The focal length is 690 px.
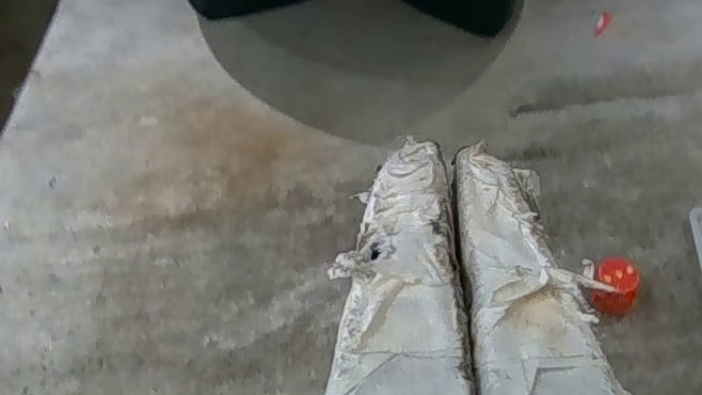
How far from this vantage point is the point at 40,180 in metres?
1.043

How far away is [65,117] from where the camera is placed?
113.5cm

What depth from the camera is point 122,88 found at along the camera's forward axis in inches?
46.13

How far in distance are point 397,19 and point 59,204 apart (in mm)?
636

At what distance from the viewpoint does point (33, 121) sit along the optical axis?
1.135 meters

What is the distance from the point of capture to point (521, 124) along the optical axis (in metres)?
1.018

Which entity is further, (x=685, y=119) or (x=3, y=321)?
(x=685, y=119)

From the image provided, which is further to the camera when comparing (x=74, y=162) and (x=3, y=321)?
(x=74, y=162)

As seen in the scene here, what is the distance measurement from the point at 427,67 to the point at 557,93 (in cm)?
21.5

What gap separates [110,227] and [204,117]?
0.235 metres

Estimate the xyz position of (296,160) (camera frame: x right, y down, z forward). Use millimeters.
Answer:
(-80, -53, 1014)

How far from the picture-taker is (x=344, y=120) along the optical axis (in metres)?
1.060

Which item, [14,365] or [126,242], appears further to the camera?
[126,242]

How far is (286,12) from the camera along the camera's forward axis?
4.162 ft

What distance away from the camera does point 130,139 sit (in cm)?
108.4

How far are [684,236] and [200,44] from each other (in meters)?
0.851

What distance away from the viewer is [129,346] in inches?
32.99

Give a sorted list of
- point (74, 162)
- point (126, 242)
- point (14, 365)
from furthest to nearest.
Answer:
1. point (74, 162)
2. point (126, 242)
3. point (14, 365)

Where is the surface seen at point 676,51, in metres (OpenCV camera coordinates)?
(0.534, -0.239, 1.096)

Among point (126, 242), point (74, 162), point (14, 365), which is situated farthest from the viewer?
point (74, 162)

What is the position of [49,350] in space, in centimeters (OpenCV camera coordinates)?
(-36.6, 18.7, 84.6)

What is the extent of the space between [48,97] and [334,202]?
558 mm

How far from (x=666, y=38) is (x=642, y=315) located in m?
0.555
